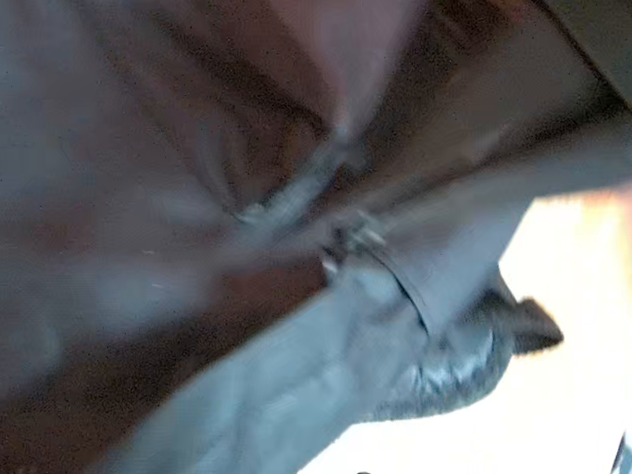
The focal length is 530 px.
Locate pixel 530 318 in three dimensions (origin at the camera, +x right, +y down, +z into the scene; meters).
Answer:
(0.096, 0.035, 0.288)

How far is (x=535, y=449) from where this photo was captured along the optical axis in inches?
11.84

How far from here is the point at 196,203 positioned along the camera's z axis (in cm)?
20.7

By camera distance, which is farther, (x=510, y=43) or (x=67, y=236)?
(x=67, y=236)

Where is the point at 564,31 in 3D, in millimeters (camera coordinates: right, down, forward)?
(46, -38, 116)

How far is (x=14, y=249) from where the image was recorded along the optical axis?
0.524 feet

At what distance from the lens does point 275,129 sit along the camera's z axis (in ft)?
0.771

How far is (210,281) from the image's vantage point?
199 millimetres

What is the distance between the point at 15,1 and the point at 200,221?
0.372 feet

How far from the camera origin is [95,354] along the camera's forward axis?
0.553 ft

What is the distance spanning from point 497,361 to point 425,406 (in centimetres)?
4.0

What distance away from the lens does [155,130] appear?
0.679 ft

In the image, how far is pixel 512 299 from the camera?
30.0 centimetres

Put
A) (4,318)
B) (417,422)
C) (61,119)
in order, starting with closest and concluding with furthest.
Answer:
(4,318) → (61,119) → (417,422)

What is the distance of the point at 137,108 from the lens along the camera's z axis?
20.5 centimetres

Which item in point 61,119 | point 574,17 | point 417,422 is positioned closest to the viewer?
point 574,17

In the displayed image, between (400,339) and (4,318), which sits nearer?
(4,318)

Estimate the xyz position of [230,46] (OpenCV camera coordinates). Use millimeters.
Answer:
(-39, -81, 234)

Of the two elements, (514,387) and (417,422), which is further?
(514,387)

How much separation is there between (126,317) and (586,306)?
10.98 inches

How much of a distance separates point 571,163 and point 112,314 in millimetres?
136

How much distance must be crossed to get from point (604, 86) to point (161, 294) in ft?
0.448
